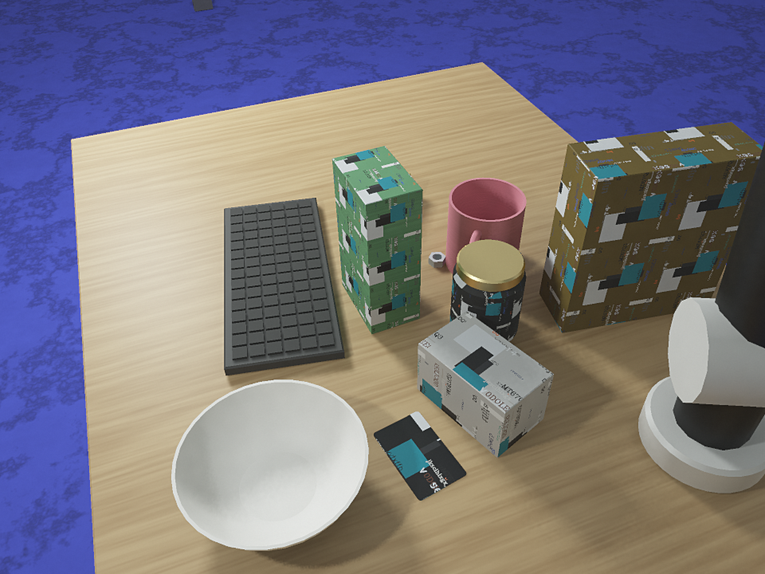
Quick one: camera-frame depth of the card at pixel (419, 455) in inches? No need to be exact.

Approximately 25 in.

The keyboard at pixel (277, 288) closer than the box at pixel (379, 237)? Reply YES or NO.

NO.

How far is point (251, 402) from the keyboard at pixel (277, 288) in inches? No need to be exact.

Approximately 8 in.

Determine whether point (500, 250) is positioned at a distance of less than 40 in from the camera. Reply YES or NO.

YES.

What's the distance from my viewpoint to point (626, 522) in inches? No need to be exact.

Approximately 23 in.

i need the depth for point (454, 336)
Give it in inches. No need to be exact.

Approximately 26 in.

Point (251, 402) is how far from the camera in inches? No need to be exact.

Approximately 25 in.

